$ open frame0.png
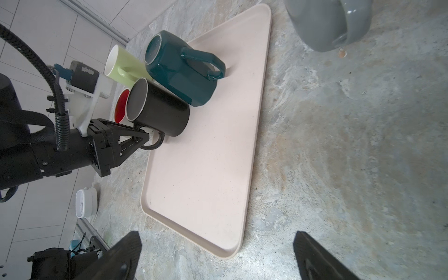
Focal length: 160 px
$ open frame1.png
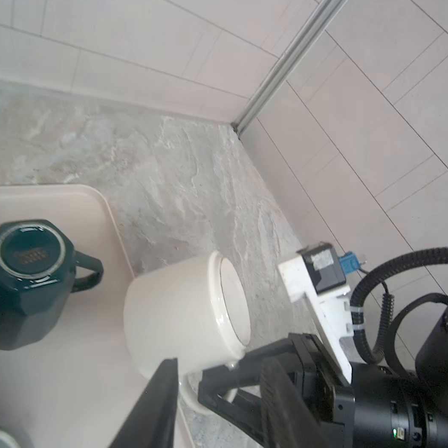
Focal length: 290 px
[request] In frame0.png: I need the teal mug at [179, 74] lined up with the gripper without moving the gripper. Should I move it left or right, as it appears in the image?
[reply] right
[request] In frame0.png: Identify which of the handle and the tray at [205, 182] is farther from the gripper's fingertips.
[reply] handle
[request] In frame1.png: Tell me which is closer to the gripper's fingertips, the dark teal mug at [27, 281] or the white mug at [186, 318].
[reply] white mug
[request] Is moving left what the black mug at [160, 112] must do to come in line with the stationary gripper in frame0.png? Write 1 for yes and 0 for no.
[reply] 0
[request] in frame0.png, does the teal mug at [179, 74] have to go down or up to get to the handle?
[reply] down
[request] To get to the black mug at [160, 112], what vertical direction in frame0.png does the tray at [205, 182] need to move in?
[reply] up
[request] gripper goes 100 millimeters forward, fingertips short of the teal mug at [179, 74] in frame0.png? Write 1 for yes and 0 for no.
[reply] 1
